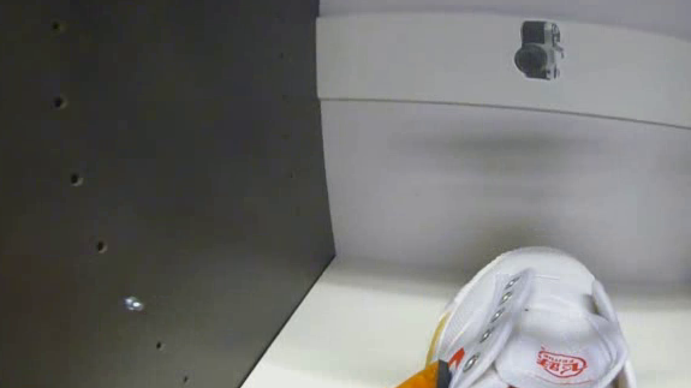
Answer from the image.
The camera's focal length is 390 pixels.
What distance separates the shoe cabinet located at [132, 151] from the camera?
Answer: 15.2 centimetres
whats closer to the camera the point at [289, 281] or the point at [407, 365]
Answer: the point at [407, 365]
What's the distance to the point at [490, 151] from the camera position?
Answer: 26.3 centimetres
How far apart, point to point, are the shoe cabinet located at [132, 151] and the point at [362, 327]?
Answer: 19.8 centimetres
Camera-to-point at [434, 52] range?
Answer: 25.1 centimetres
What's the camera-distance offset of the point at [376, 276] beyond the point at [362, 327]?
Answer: 5.8 centimetres
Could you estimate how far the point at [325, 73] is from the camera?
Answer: 28.6 centimetres
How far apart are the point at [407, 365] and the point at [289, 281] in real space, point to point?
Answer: 10.9 centimetres
